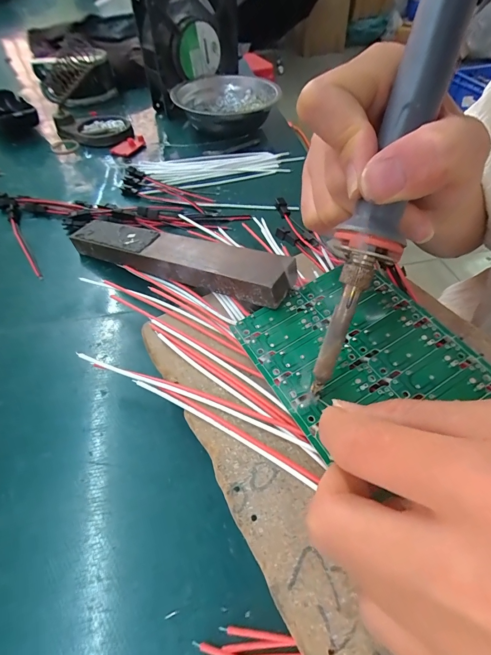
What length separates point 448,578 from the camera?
0.253ft

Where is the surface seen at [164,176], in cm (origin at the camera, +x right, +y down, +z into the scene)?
(-8.3, -15.5, 34.5)

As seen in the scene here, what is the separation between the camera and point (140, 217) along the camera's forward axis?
0.299 metres

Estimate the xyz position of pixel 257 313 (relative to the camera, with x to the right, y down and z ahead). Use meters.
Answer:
(0.007, -0.008, 0.187)

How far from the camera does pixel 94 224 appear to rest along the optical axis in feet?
0.893

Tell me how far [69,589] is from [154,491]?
49 mm

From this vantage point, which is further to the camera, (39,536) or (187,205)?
(187,205)

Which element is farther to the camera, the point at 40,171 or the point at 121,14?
the point at 121,14

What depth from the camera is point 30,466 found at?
7.00 inches

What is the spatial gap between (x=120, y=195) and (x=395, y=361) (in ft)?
0.982

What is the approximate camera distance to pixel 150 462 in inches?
7.06

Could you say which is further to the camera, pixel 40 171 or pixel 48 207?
pixel 40 171

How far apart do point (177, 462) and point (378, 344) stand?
0.398 feet

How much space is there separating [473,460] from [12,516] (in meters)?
0.196

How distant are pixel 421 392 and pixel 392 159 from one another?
3.96 inches

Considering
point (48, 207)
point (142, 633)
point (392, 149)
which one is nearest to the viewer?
point (392, 149)

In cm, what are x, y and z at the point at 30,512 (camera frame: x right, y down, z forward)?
(-10.5, 9.0, 16.4)

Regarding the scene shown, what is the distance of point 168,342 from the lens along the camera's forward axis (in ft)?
0.622

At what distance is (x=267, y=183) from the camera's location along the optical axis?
0.346 metres

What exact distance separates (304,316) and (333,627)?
0.129 metres

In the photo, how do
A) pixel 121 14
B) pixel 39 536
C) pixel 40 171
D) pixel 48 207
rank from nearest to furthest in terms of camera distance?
pixel 39 536
pixel 48 207
pixel 40 171
pixel 121 14

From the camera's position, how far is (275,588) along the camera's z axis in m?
0.125

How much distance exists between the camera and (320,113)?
0.127 m
